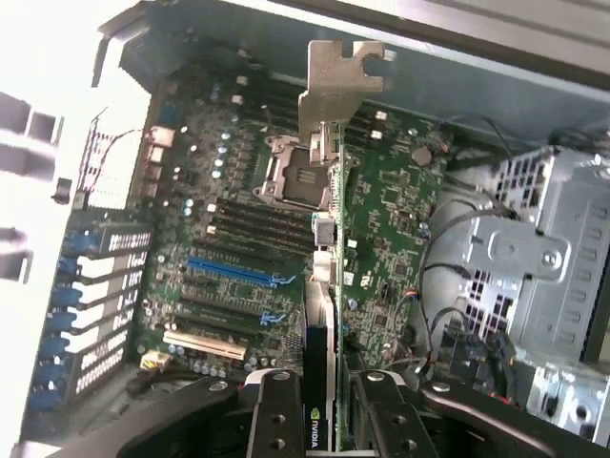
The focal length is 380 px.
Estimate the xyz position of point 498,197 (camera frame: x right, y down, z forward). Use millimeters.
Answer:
(211, -40, 406)

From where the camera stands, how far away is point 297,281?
39.8cm

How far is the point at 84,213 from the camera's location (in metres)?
0.291

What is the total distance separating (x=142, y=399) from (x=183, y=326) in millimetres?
81

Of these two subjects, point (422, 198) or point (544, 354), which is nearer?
point (544, 354)

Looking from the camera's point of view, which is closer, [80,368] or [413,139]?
[80,368]

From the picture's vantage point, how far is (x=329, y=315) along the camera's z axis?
0.133 meters

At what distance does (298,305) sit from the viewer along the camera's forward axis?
400mm

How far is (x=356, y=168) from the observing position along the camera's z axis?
0.400m

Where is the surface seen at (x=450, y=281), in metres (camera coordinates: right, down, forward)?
(0.163, 0.053, 0.417)

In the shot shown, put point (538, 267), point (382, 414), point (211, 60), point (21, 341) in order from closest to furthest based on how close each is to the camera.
point (382, 414) < point (21, 341) < point (538, 267) < point (211, 60)

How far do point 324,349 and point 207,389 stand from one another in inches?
1.73

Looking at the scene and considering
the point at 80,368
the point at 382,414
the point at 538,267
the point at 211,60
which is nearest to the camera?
the point at 382,414

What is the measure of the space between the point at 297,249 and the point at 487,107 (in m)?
0.223

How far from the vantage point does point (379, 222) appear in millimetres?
402

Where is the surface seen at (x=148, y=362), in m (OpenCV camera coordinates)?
(-0.157, 0.129, 0.374)

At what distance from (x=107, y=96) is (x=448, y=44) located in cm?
23.8

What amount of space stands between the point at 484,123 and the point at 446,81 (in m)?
0.100

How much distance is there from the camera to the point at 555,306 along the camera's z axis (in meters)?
0.324

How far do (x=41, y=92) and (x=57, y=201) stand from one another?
0.249 metres

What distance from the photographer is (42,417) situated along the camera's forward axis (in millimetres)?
280

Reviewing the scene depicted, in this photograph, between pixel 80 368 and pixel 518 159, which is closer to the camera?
pixel 80 368

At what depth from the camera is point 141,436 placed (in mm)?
77
